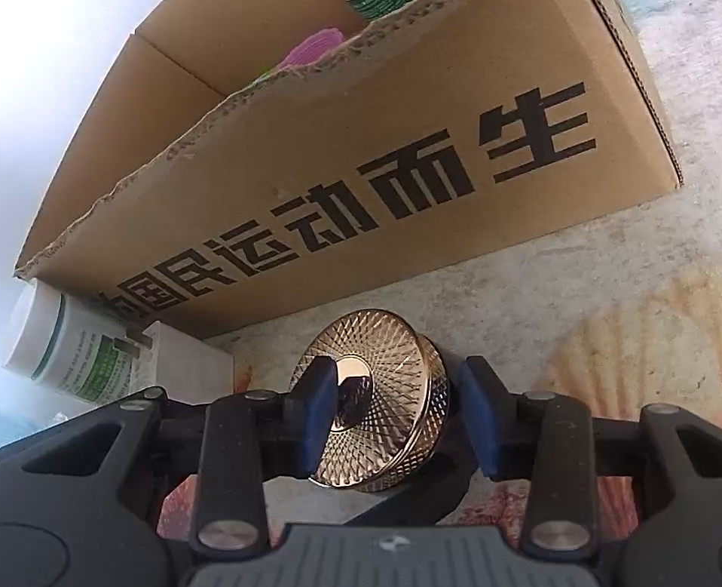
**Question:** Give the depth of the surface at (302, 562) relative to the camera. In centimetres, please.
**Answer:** 5.7 cm

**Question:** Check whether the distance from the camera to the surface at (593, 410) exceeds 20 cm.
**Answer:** no

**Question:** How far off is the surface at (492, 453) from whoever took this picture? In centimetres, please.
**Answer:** 9.6 cm

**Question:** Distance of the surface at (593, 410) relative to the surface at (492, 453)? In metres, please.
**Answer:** 0.079 m

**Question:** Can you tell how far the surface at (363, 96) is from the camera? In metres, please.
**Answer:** 0.138 m

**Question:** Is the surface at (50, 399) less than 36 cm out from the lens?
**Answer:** no

